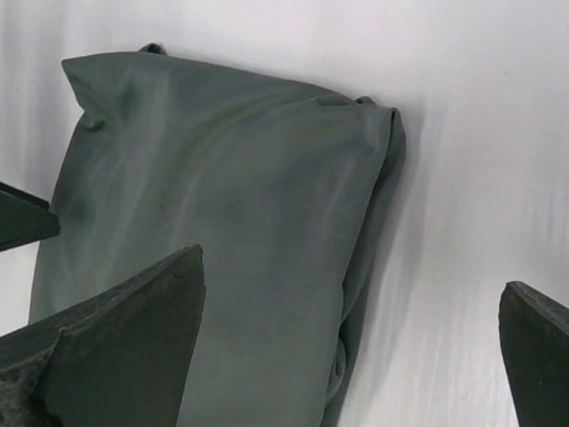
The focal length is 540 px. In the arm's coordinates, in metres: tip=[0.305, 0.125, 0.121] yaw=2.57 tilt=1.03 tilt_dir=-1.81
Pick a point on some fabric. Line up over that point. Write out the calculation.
Fabric: at (236, 161)
Going straight down, the gripper lands at: (462, 279)
Gap right in the picture ≈ -0.113 m
Gap up in the picture ≈ 0.059 m
Picture right, in the arm's axes = (cos(yaw), sin(yaw)) = (cos(2.57), sin(2.57)) = (-0.841, 0.541)
Picture up, in the arm's axes = (-sin(yaw), cos(yaw)) = (-0.541, -0.841)
Move = gap right · picture right + gap up · picture up = -0.113 · (-0.841, 0.541) + 0.059 · (-0.541, -0.841) = (0.063, -0.111) m
Goal = tip + move = (0.305, 0.125) + (0.063, -0.111) = (0.368, 0.014) m
Length of the move = √(0.063² + (-0.111)²) = 0.128 m
Lined up before the move (within 0.02 m)? 0.128 ≥ 0.02, so no
